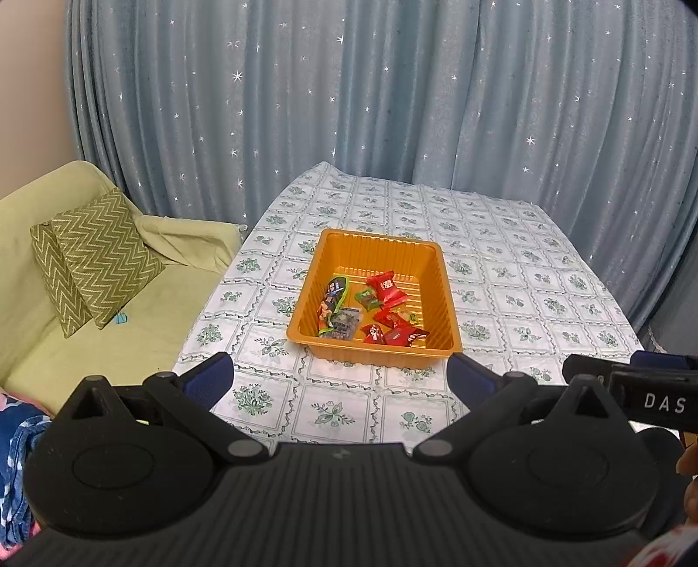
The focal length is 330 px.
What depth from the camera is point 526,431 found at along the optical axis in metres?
0.058

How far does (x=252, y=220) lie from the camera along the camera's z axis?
118.4 cm

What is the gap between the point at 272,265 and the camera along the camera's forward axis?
0.602 meters

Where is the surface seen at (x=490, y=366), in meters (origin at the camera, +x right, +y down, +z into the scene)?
(0.222, 0.135, 0.434)

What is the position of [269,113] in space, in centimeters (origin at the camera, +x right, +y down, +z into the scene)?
(-23.2, -53.5, 95.8)

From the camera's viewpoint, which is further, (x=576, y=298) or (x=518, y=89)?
(x=518, y=89)

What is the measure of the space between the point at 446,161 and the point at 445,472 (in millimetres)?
1042

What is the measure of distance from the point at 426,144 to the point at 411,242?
0.527m

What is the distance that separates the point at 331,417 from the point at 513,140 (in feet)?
3.316

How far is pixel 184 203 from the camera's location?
1200 millimetres

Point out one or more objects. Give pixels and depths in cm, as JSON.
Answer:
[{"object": "sofa", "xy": [163, 312], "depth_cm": 93.9}, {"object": "curtain", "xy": [393, 109], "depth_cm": 94.8}]

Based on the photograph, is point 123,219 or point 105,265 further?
point 123,219

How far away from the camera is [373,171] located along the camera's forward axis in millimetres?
1075

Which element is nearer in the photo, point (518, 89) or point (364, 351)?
point (364, 351)

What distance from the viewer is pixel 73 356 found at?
2.421 ft

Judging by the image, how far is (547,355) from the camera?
0.448 m

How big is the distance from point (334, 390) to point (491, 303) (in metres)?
0.337

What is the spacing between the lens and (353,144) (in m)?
1.010
